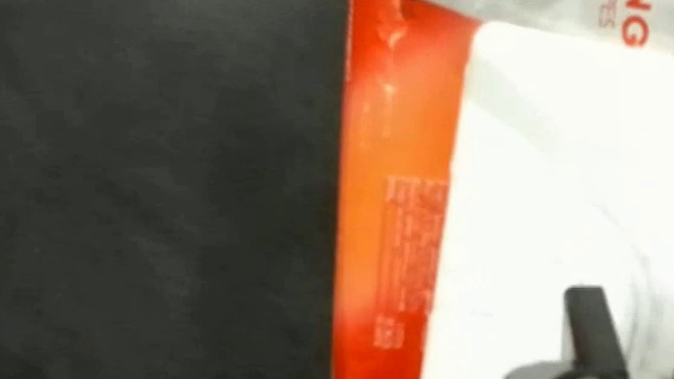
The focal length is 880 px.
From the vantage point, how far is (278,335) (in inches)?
11.39

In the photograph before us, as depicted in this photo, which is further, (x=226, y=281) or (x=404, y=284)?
(x=226, y=281)

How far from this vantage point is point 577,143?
0.644ft

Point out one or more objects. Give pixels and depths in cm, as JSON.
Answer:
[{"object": "lid", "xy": [566, 170], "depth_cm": 19.9}]

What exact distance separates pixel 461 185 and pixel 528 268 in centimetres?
2.5

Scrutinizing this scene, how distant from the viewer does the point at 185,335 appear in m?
0.30

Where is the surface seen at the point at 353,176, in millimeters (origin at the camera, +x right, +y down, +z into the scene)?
(5, -3, 222)

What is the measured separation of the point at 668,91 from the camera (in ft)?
0.62

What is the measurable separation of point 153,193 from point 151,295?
1.37 inches

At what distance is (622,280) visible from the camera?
0.19m

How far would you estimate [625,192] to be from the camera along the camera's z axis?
0.19m

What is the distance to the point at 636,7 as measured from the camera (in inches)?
7.40

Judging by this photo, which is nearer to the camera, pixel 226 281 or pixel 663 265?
pixel 663 265

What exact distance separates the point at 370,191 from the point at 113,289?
12.1 centimetres

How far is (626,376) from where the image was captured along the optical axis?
12.5cm

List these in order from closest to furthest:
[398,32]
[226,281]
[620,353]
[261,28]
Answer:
[620,353], [398,32], [261,28], [226,281]

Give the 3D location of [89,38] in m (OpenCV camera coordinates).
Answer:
(-0.071, -0.044, 0.284)

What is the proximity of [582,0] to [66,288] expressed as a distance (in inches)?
7.82
